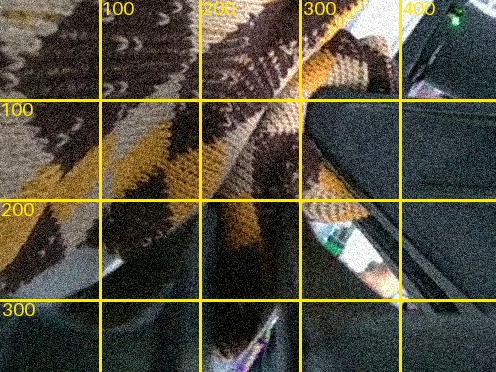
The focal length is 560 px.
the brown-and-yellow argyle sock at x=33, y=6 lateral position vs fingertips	left by 0.016 m
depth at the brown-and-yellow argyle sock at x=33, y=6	0.053 m
